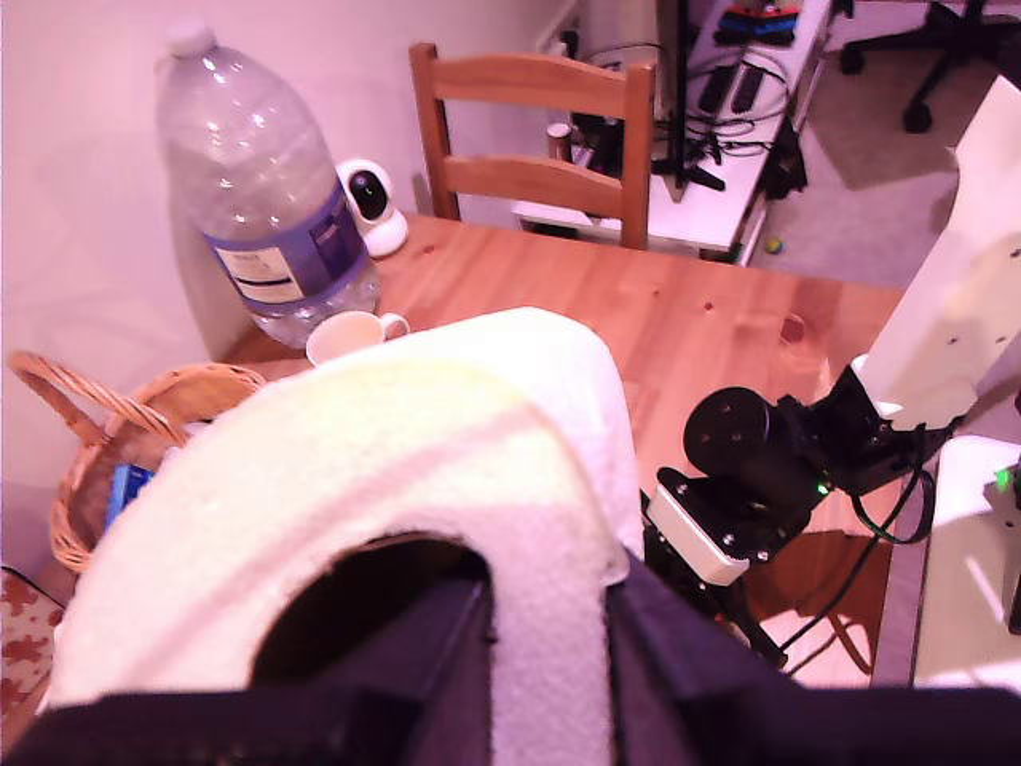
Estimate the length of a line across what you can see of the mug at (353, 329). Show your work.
Real span ~ 10.2 cm
Opposite edges: (307, 346), (398, 314)
Span in pixels = sqrt((398 - 307)**2 + (346 - 314)**2) = 96 px
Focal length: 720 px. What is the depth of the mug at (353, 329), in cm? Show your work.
Depth = focal length * real span / span in pixels = 720 * 10.2 / 96 = 76.5 cm
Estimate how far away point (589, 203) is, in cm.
96.0
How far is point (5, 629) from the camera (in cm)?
58.5
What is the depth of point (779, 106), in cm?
160.0
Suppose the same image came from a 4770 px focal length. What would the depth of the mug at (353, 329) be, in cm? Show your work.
Depth = focal length * real span / span in pixels = 4770 * 10.2 / 96 = 506.8 cm
